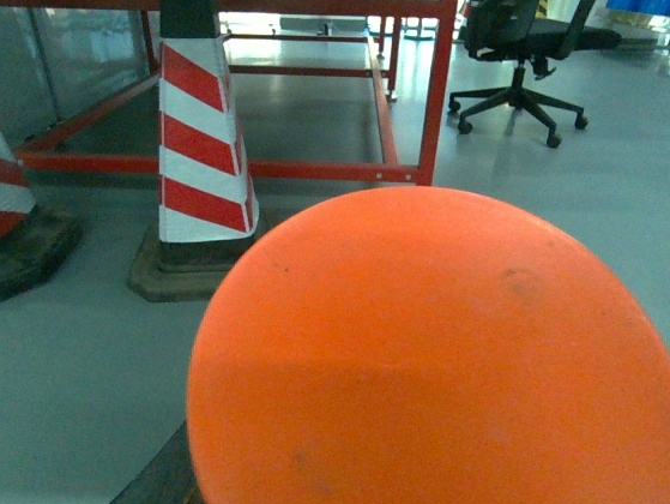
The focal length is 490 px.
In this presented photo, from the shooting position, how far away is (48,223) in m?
1.201

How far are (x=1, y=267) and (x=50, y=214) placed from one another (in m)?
0.237

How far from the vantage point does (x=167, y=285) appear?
41.62 inches

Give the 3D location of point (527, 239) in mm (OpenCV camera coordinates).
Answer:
(30, -2, 75)

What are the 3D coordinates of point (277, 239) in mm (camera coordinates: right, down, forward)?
(-9, -2, 79)

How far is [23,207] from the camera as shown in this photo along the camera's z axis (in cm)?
114.2

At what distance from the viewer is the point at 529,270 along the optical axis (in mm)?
71

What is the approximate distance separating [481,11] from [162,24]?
1475 millimetres

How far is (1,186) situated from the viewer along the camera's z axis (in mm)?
1072

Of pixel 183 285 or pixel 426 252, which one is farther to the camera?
pixel 183 285

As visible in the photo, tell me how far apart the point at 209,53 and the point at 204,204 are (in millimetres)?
305

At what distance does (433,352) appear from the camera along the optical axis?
65 mm

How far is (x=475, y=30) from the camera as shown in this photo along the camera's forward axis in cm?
200.8

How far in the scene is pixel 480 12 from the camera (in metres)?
1.946

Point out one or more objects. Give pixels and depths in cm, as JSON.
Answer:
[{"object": "orange disc", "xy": [445, 372], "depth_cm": 6.4}]

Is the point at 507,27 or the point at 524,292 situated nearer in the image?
the point at 524,292

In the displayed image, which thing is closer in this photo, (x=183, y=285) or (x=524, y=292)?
(x=524, y=292)

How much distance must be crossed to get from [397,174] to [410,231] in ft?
4.304
